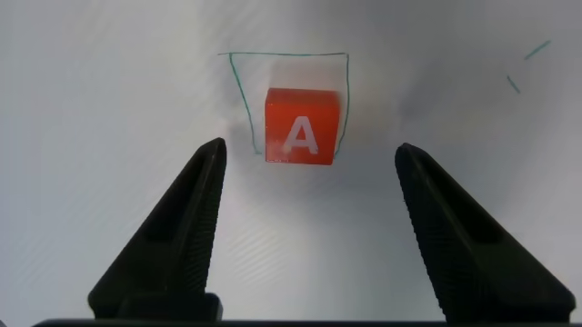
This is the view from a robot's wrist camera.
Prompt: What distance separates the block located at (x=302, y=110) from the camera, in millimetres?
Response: Around 117 mm.

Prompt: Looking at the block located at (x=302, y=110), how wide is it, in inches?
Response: roughly 1.2 in

